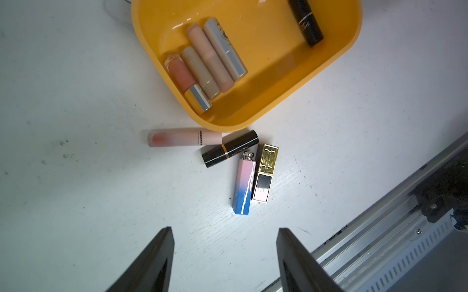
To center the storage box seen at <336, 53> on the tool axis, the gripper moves 122 mm to the right and 90 mm up.
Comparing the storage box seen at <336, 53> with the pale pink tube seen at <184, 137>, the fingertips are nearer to the pale pink tube.
